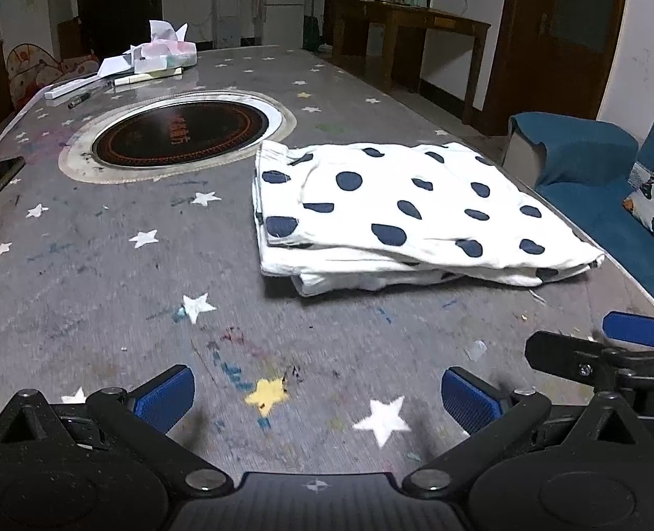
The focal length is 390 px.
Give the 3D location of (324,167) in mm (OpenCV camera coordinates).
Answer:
(-2, -76, 290)

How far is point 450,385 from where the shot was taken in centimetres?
13.0

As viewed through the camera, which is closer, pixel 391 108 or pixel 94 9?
pixel 391 108

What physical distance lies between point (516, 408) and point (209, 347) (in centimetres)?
16.8

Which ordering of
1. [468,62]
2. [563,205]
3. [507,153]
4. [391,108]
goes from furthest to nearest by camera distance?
[468,62] > [507,153] > [563,205] > [391,108]

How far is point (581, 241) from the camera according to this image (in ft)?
0.880

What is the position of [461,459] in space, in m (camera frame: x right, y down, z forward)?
(0.027, 0.038, 0.066)

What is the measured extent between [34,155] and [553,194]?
52.09 inches

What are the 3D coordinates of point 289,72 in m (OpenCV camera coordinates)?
(-0.072, -0.384, 0.695)

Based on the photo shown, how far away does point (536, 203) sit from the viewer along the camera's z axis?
314mm

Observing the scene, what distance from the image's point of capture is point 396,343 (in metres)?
0.219

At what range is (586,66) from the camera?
1.646 meters

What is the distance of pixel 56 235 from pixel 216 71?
568 millimetres

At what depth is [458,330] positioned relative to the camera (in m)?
0.230

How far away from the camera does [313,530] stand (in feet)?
0.157

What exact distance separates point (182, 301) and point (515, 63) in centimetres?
260.6

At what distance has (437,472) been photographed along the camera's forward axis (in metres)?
0.062

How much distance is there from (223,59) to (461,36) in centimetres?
227.5

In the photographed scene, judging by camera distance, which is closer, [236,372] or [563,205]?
[236,372]

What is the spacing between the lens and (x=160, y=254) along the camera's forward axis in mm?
263

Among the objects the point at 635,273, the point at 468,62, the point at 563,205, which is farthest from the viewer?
the point at 468,62

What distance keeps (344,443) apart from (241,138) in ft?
1.229

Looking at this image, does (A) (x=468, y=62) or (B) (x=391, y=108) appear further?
(A) (x=468, y=62)
